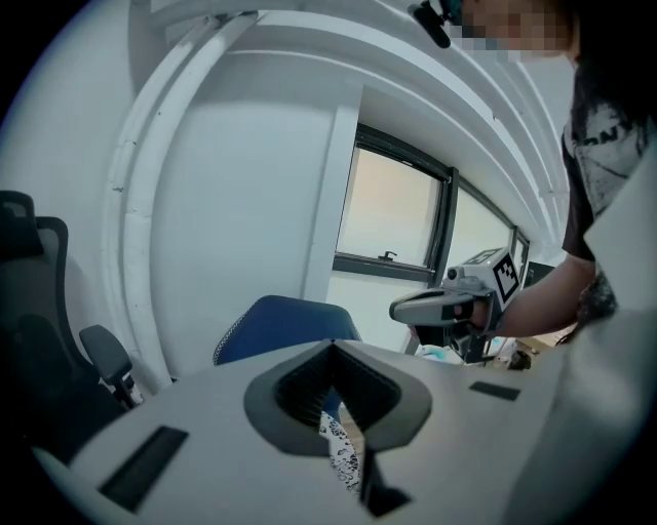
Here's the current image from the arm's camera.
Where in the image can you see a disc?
This photo doesn't show any disc.

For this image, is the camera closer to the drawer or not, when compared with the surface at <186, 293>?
I can't find the drawer in this picture.

